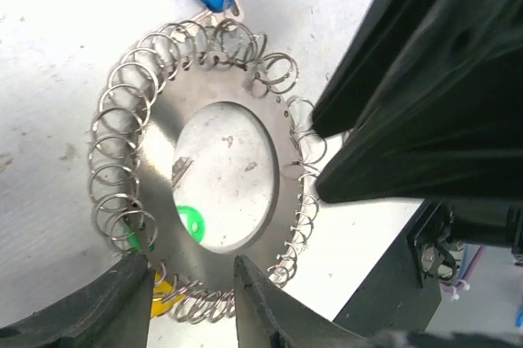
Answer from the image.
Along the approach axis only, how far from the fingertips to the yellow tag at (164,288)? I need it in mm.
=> ~16 millimetres
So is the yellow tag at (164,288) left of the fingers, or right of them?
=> Left
